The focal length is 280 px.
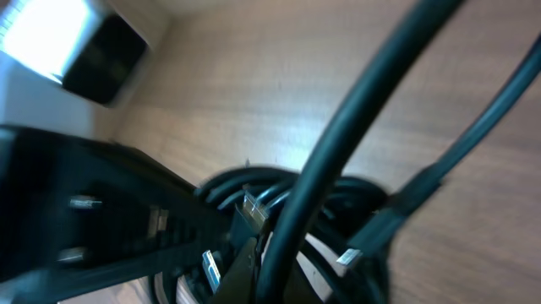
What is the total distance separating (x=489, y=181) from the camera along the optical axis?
0.796 feet

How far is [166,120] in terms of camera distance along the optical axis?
0.61 metres

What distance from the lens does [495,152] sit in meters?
0.25

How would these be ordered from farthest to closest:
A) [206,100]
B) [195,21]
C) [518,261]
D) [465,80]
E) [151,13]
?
1. [151,13]
2. [195,21]
3. [206,100]
4. [465,80]
5. [518,261]

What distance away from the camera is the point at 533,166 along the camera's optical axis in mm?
229

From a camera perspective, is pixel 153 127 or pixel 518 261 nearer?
pixel 518 261

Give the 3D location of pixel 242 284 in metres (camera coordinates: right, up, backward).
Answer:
(-0.006, -0.031, -0.063)

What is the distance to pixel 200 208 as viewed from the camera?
4.65 inches

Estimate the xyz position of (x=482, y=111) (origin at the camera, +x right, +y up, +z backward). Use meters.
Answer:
(0.207, 0.039, -0.261)

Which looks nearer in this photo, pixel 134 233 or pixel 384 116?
pixel 134 233

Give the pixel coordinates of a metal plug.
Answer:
[254, 208]

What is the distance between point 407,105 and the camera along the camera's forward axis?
0.31 metres

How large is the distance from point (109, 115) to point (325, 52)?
611mm

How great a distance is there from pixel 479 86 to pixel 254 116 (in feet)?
0.96

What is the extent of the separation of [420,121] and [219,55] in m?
0.42

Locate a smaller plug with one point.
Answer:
(348, 257)

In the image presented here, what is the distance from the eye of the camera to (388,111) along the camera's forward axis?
319 millimetres

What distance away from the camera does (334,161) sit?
5.5cm

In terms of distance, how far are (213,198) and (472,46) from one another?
0.32 m
